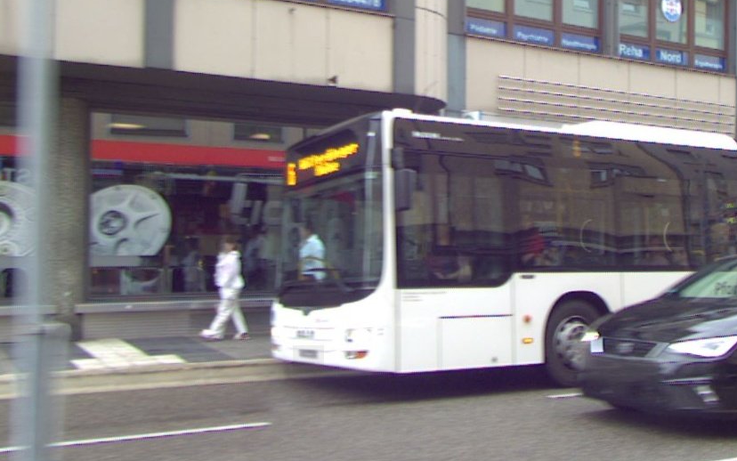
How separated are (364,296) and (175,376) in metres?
2.76

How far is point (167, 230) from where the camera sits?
42.2ft

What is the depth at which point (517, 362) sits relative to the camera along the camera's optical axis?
9082 millimetres

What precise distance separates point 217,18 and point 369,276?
15.9 feet

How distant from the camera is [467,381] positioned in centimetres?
1014

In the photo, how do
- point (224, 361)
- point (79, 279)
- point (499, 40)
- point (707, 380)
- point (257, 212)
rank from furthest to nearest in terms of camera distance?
point (499, 40)
point (257, 212)
point (79, 279)
point (224, 361)
point (707, 380)

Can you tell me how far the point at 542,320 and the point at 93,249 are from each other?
21.1 ft

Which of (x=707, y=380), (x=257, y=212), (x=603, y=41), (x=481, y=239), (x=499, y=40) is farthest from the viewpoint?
(x=603, y=41)

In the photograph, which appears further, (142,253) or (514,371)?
(142,253)

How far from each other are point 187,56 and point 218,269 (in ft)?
9.21

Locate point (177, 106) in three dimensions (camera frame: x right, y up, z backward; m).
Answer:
(-2.68, 1.68, -12.50)

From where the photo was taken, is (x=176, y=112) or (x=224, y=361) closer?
(x=224, y=361)

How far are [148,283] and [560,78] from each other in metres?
8.15

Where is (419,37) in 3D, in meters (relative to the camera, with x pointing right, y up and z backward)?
(0.77, 2.78, -13.06)

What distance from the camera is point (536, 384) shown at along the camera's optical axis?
9.80m

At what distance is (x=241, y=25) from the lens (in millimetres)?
11796

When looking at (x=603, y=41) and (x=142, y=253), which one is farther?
(x=603, y=41)

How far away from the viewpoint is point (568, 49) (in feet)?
52.4

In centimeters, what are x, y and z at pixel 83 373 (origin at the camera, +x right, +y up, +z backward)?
(-317, -153, -996)

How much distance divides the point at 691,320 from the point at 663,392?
60cm

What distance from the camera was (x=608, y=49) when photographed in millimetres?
16388

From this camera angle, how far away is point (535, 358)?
9178 mm

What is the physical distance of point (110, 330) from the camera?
12.3m
